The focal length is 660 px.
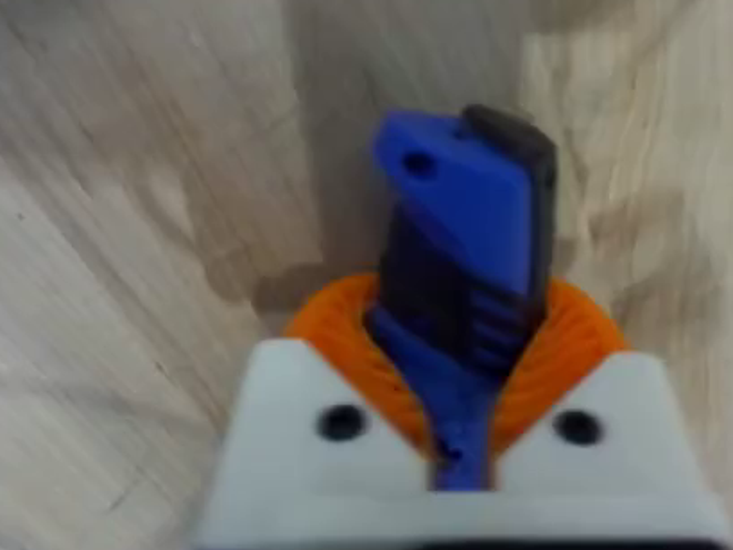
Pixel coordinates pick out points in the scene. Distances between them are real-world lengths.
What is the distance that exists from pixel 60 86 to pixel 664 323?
200 millimetres

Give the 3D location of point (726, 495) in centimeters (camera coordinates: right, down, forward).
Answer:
(16.1, 10.0, 28.0)

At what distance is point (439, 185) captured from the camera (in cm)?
16.1

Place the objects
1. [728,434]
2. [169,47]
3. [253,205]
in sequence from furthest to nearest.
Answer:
1. [728,434]
2. [253,205]
3. [169,47]

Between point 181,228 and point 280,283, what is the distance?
0.106ft

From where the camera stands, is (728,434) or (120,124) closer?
(120,124)

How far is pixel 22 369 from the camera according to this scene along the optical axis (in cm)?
21.0

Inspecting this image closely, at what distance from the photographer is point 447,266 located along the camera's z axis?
16.6 centimetres

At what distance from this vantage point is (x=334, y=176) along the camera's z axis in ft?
0.612

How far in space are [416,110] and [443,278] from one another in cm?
4.8

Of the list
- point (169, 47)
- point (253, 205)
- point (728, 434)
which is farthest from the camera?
point (728, 434)

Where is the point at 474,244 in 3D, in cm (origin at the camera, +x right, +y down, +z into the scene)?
(2.7, -0.8, 16.3)

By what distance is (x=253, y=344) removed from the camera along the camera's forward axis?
8.36 inches

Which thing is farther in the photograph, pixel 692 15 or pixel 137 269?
pixel 137 269

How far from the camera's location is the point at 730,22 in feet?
0.565

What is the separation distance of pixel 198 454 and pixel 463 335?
0.115m

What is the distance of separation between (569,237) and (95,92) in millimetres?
139

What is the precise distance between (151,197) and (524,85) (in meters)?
0.107

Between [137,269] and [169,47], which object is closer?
[169,47]

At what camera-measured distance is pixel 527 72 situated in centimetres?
17.5

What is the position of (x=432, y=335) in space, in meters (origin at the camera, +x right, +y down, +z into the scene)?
(0.017, 0.016, 0.171)

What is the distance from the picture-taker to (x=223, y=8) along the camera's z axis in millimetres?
162

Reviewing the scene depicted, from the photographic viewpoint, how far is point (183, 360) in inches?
8.42
